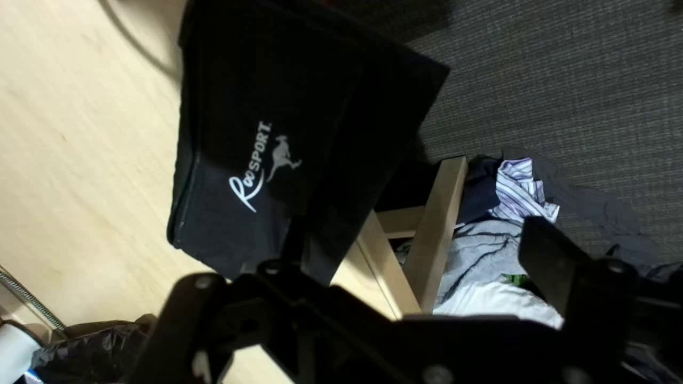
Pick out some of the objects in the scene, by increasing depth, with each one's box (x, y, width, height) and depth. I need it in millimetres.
black plastic bag: [31, 323, 118, 61], 428 mm
metal spring: [0, 270, 66, 61], 484 mm
white cylinder: [0, 323, 40, 61], 515 mm
dark blue cloth: [456, 155, 46, 70], 914 mm
gray cloth: [435, 220, 91, 87], 923 mm
striped cloth: [488, 158, 71, 65], 930 mm
white cloth: [433, 281, 130, 48], 942 mm

